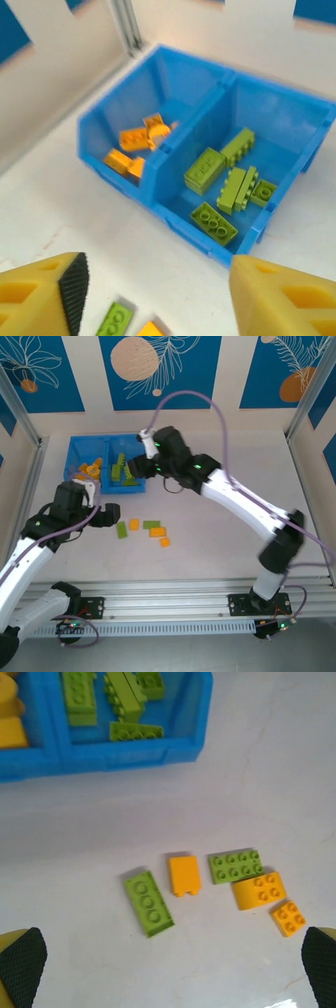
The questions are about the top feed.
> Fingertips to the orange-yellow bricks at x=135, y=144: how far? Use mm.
398 mm
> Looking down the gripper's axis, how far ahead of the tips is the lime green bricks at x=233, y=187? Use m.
0.274 m
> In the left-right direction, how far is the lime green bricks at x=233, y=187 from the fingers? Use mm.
right by 110 mm
